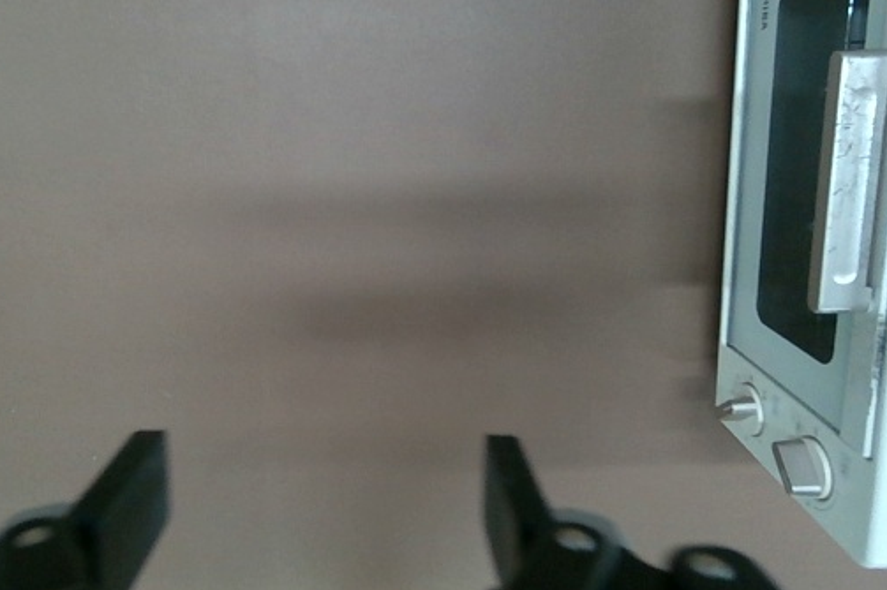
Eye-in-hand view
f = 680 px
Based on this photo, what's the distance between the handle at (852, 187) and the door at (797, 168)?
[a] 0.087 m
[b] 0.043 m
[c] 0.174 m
a
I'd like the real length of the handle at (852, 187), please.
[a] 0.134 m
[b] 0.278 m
a
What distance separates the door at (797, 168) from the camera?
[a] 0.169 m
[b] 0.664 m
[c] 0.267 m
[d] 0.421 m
d
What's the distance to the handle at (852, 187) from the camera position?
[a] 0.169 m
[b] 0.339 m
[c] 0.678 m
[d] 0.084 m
b
